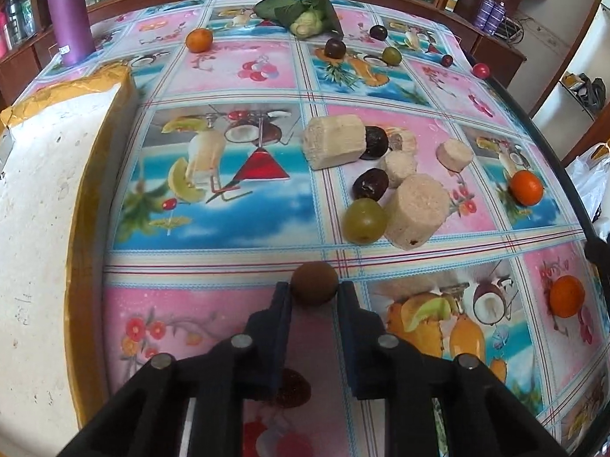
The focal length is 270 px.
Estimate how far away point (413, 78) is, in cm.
27.7
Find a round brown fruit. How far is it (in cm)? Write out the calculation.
Position in the image: (313, 281)
Edges: (289, 283), (338, 283)
Size in the image = 338 - 289 = 49 px
Actual size ≈ 2.2 cm
Depth = focal length * actual size / size in the image = 270 * 2.2 / 49 = 12.1 cm
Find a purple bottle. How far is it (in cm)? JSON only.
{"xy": [480, 20], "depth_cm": 85.4}
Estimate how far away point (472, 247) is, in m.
0.160
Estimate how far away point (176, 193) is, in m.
0.146
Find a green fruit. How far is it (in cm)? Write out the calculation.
Position in the image: (364, 224)
Edges: (364, 198), (364, 244)
Size in the image = 244 - 198 = 46 px
Actual size ≈ 2.5 cm
Depth = focal length * actual size / size in the image = 270 * 2.5 / 46 = 14.7 cm
